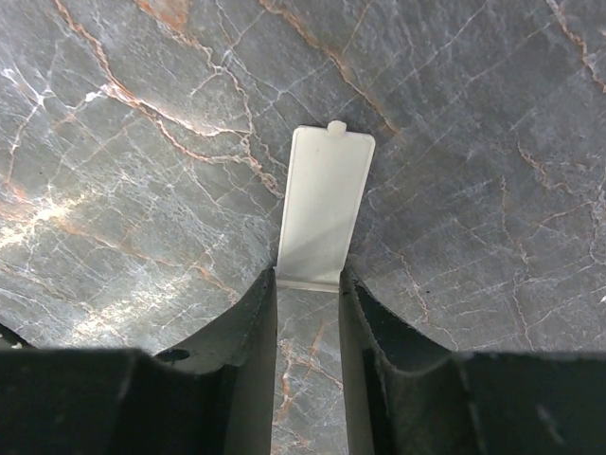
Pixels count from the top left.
Tell me how far into the scene the surface at (x=236, y=425) sits, measured from the camera. No need to be exact.
Answer:
64 mm
Given the surface at (x=188, y=318) and the white battery cover located at (x=323, y=204), return the one closer to the camera.
Answer:
the white battery cover located at (x=323, y=204)
Of the surface at (x=392, y=325) and the surface at (x=317, y=105), which lies nearer to the camera?
Answer:
the surface at (x=392, y=325)
camera to the surface at (x=436, y=118) distance pls
No need to be exact.
Answer:
115 mm
